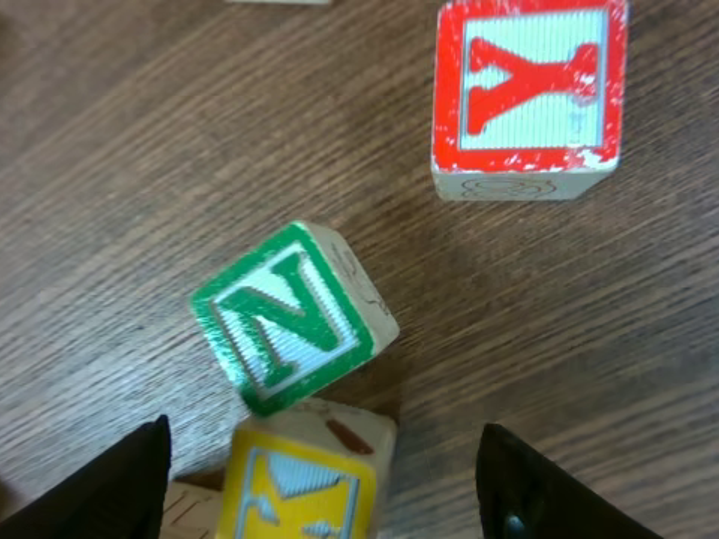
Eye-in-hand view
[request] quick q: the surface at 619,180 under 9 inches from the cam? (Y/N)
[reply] Y
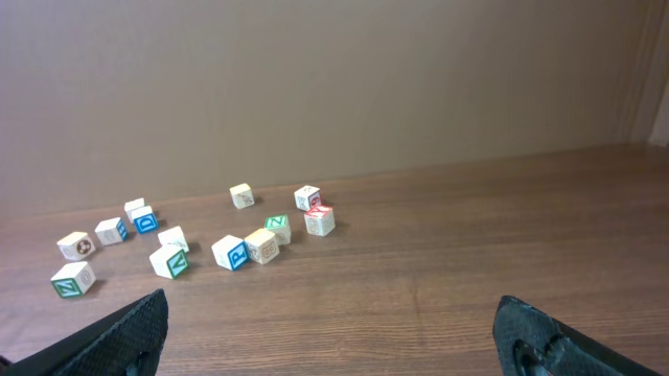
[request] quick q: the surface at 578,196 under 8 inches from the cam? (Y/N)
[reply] N
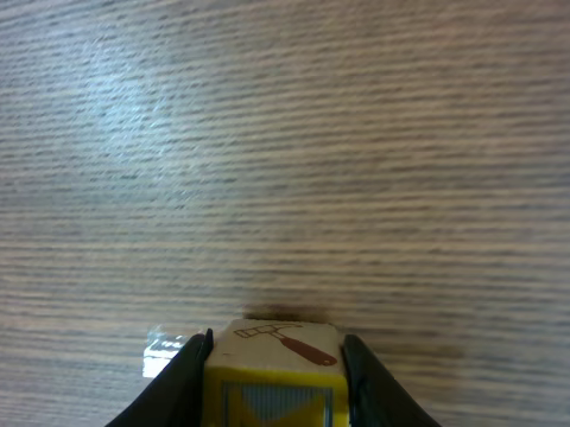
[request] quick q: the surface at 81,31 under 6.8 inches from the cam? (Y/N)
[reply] Y
